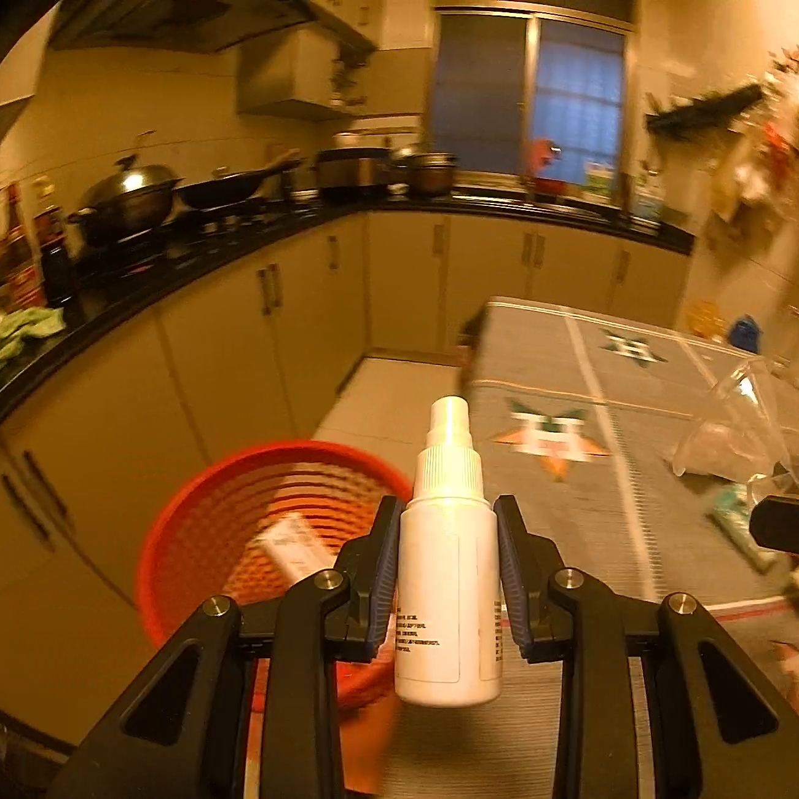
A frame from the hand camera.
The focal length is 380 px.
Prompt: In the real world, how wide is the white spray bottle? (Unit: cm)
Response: 2.7cm

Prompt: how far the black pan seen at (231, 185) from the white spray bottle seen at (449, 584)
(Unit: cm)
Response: ~123.0cm

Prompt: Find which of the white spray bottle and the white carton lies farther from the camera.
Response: the white carton

